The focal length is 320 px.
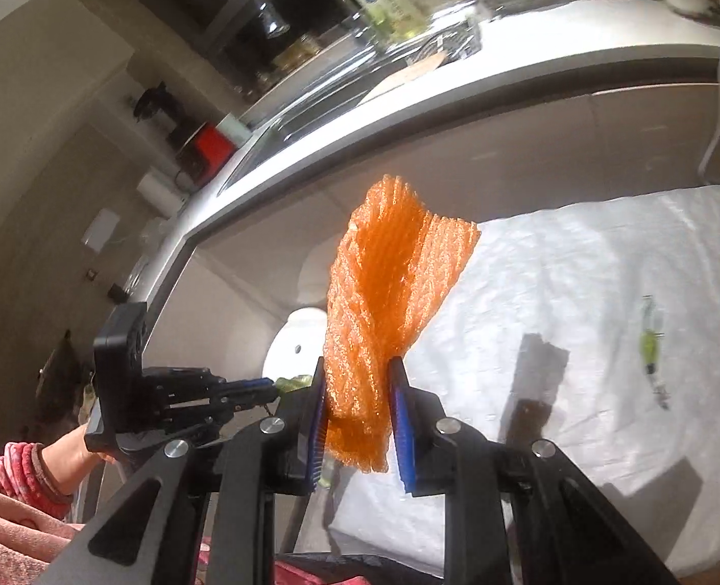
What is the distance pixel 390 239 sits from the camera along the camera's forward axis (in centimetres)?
14.1

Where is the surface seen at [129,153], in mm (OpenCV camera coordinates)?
(-1048, -627, 1042)

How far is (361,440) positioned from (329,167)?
0.445 m

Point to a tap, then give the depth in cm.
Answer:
(271, 22), 50.3 cm

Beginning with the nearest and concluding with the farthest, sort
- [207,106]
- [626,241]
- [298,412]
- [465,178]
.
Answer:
[298,412], [626,241], [465,178], [207,106]

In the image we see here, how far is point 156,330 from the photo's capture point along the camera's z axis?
72.2cm

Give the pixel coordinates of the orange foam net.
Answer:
(384, 309)

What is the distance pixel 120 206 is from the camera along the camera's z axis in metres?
1.050

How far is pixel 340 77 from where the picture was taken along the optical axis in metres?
0.756

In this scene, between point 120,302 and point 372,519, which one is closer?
point 372,519

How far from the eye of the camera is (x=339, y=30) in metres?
0.808

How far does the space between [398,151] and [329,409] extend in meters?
0.390

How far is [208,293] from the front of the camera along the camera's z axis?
859 millimetres

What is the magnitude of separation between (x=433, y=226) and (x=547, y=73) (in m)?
0.286

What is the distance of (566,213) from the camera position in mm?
290

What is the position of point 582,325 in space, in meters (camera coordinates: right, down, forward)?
(0.197, 0.030, 0.227)

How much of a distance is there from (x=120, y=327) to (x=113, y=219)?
1.273m

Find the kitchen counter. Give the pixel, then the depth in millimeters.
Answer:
(536,79), 252 millimeters

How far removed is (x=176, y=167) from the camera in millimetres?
1114

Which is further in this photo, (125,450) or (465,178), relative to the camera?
(465,178)
